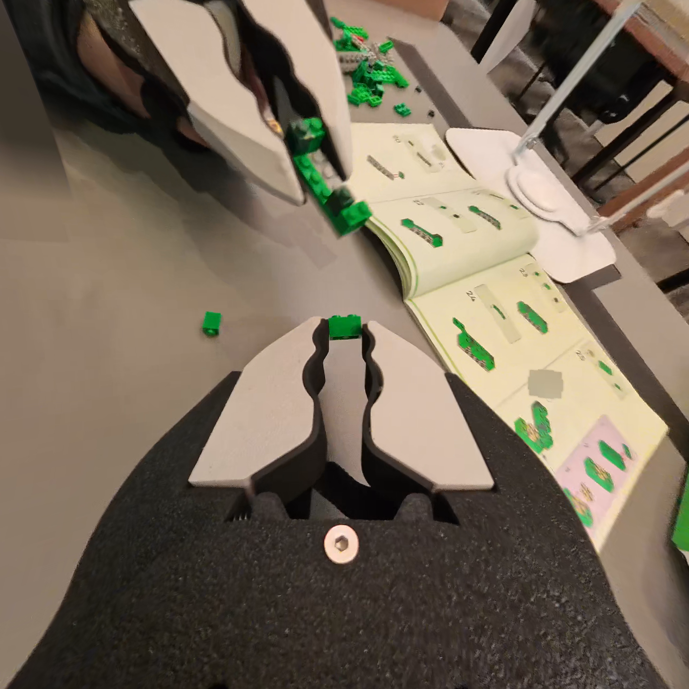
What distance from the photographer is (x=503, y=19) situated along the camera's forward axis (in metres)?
1.618

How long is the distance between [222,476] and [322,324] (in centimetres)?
7.1

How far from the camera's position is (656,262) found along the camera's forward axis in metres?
2.109

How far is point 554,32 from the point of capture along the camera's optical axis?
1527mm

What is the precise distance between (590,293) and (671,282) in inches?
46.98

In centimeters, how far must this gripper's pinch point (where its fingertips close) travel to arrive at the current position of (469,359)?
11.5

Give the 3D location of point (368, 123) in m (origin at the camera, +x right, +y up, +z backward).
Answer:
(0.024, 0.224, -0.294)

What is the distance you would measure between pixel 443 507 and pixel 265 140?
0.146m

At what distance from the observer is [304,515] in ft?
0.455

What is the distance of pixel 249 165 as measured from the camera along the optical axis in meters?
0.127

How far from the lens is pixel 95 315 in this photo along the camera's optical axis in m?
0.143

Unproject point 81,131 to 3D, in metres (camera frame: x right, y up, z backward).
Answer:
(-0.164, 0.133, -0.181)

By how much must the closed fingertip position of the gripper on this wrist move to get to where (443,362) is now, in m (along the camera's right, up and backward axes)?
(0.069, -0.023, -0.060)

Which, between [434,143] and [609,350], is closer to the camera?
[609,350]

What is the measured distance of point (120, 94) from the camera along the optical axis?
0.552ft

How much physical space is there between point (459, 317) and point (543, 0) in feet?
6.213

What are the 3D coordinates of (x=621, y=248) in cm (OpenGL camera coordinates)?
(36.8, 12.8, -38.4)

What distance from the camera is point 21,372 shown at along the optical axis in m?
0.124

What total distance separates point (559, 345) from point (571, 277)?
0.329 feet

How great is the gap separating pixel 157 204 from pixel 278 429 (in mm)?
179

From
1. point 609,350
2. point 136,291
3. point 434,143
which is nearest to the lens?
point 136,291

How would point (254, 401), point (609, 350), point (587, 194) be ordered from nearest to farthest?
point (254, 401), point (609, 350), point (587, 194)

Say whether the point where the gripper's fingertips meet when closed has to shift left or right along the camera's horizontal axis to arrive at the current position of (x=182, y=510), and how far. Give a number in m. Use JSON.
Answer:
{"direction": "left", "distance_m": 0.033}

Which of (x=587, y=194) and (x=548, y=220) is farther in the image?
(x=587, y=194)

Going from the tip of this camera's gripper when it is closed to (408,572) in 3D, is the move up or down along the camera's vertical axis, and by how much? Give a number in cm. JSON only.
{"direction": "down", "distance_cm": 4.6}

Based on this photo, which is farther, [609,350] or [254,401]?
[609,350]

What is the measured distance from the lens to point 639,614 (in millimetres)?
176
